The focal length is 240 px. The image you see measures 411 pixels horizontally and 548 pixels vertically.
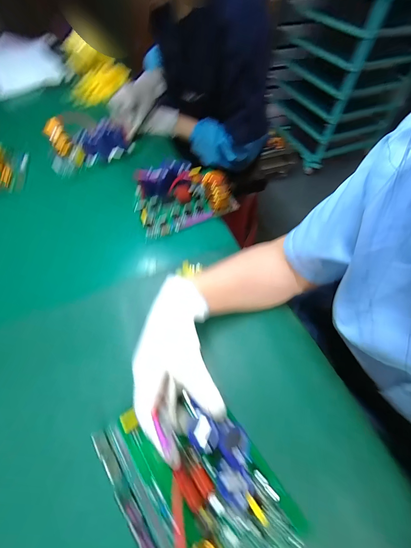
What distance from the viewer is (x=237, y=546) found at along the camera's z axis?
22.4 cm

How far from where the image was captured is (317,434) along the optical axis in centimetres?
29.1

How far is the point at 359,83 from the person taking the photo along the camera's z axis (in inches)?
49.62

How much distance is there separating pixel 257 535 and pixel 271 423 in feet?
0.334

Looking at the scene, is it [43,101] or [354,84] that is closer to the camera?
[43,101]

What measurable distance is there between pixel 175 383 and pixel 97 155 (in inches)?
21.64

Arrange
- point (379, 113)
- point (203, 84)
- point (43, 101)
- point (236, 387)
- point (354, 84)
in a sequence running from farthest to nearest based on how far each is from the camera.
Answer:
point (379, 113) → point (354, 84) → point (43, 101) → point (203, 84) → point (236, 387)

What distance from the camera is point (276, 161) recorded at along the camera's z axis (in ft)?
4.790

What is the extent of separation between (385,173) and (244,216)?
831 millimetres

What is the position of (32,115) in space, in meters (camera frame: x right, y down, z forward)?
(-0.601, -0.551, 0.827)

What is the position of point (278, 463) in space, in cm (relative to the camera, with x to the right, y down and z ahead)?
(8.3, 21.3, 26.7)

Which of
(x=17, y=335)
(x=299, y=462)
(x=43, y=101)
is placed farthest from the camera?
(x=43, y=101)

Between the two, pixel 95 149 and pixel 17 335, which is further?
pixel 95 149

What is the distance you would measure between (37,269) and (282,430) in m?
0.560

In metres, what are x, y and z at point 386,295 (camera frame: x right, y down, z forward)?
(0.192, 0.023, 0.252)

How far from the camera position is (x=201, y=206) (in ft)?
1.497

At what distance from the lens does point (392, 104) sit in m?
1.446

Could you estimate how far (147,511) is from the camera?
9.32 inches

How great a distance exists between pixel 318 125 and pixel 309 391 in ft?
5.284

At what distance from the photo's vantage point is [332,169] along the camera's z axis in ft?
5.259

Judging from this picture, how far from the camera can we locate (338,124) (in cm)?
139.5

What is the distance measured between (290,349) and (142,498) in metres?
0.252

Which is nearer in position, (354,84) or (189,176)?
(189,176)
